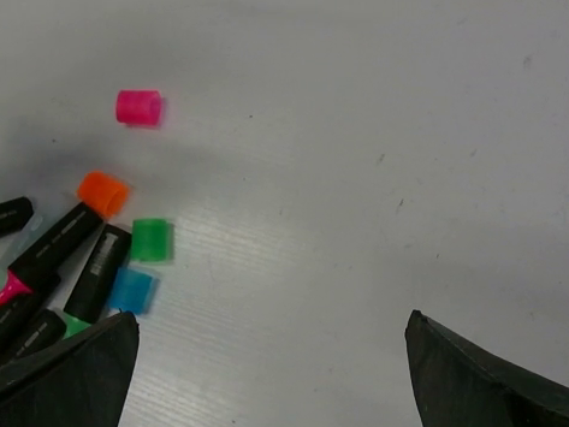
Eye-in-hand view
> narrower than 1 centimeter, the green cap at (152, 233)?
no
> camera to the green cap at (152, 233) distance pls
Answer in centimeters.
34.9 centimeters
